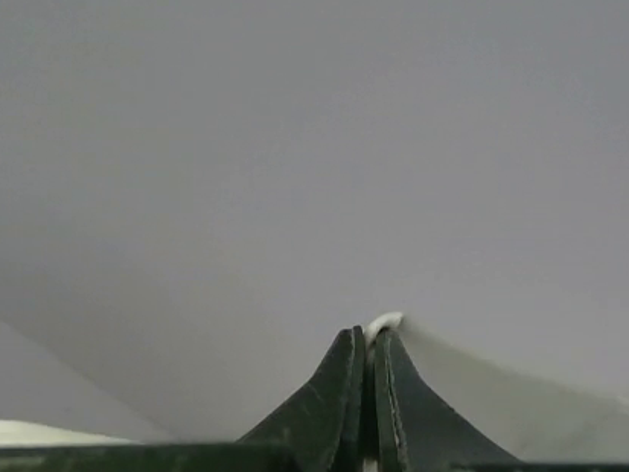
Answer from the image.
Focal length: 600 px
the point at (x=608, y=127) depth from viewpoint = 404 mm
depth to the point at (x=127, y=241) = 678 mm
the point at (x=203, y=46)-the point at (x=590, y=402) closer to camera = The point at (x=203, y=46)
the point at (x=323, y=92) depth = 460 mm
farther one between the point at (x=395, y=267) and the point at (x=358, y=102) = The point at (x=395, y=267)
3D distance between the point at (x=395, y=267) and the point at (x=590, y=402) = 272 mm
